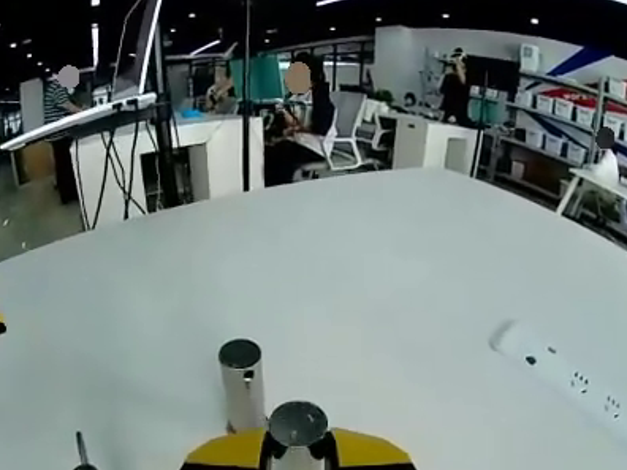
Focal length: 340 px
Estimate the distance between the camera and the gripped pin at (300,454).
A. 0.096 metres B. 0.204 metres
A
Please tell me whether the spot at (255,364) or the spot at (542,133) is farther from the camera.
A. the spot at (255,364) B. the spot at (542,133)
B
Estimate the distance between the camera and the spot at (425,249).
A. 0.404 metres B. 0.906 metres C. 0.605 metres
A
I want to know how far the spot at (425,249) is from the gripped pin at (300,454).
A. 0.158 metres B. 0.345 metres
B
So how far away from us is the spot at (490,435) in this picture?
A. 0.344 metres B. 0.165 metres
B
